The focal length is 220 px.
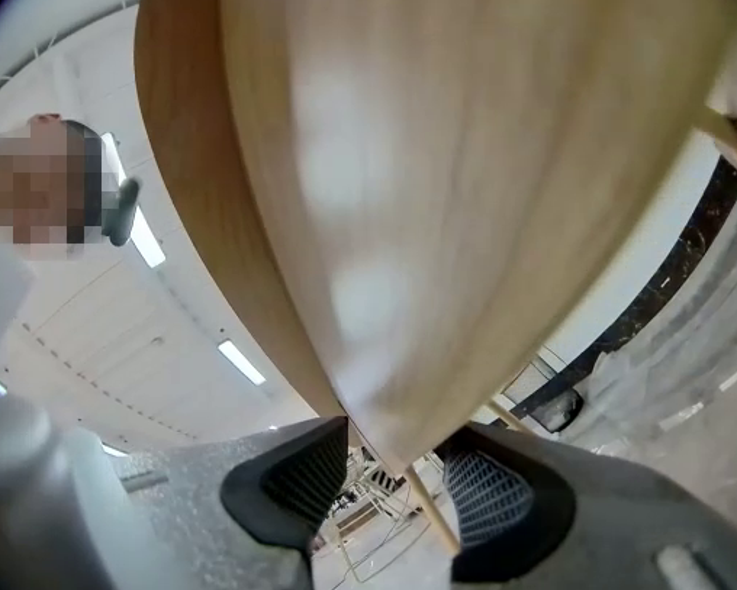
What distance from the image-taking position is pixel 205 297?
2363 millimetres

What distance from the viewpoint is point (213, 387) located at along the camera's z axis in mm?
3105

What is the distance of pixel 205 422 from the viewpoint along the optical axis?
131.35 inches

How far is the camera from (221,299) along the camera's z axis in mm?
2505

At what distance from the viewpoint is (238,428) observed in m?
3.977

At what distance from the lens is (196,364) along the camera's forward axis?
8.894 ft

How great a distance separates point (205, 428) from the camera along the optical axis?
11.152 feet

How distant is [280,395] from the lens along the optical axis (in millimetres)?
4216
